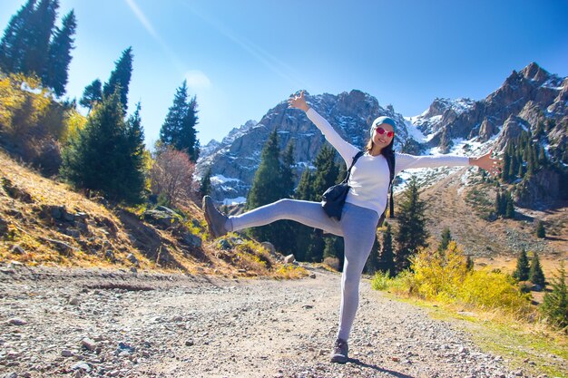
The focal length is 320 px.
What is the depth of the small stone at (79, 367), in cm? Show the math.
Endpoints: (70, 366), (91, 369)
Physical span ≈ 14.9 cm
Apparent span = √((91 - 70)² + (369 - 366)²) = 21 px
Depth = focal length · physical span / apparent span = 320 · 14.9 / 21 = 227.0 cm
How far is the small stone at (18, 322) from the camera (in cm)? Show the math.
Endpoints: (7, 322), (26, 322)
Physical span ≈ 17.8 cm
Apparent span = 26 - 7 = 19 px
Depth = focal length · physical span / apparent span = 320 · 17.8 / 19 = 299.8 cm
